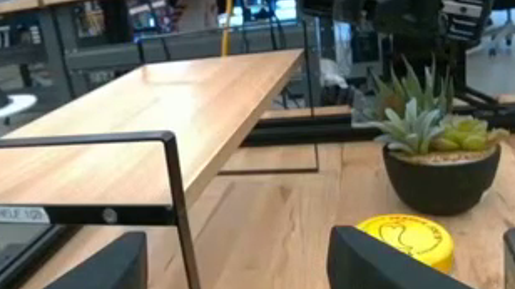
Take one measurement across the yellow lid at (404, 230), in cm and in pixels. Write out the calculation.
Physical size ≈ 4.0 cm
Edges: (378, 217), (452, 254)
Size in pixels = √((452 - 378)² + (254 - 217)²) = 83 px
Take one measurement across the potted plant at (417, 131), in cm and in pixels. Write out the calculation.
Physical size ≈ 13.0 cm
Edges: (377, 94), (482, 192)
Size in pixels = √((482 - 377)² + (192 - 94)²) = 144 px
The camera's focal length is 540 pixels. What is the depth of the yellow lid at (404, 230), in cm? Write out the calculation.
Distance from the camera = focal length × physical size / size in pixels = 540 × 4.0 / 83 = 26.0 cm
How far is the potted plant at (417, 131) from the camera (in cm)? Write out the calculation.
Distance from the camera = focal length × physical size / size in pixels = 540 × 13.0 / 144 = 48.8 cm
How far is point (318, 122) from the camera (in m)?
0.781
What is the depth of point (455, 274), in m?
0.414
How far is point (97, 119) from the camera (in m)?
0.433
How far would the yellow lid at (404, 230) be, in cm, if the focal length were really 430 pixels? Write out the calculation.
Distance from the camera = focal length × physical size / size in pixels = 430 × 4.0 / 83 = 20.7 cm
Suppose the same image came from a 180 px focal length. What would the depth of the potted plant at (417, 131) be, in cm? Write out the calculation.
Distance from the camera = focal length × physical size / size in pixels = 180 × 13.0 / 144 = 16.2 cm
